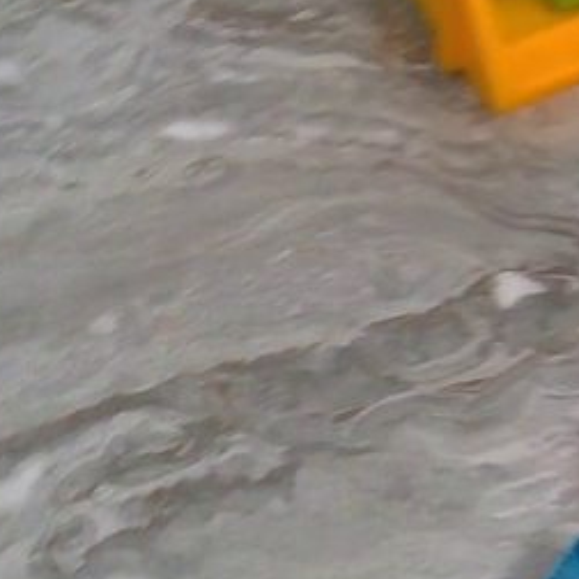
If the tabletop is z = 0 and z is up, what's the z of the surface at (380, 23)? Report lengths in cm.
Its height is 0.0cm.

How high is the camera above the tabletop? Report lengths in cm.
The camera is at 33.6cm.

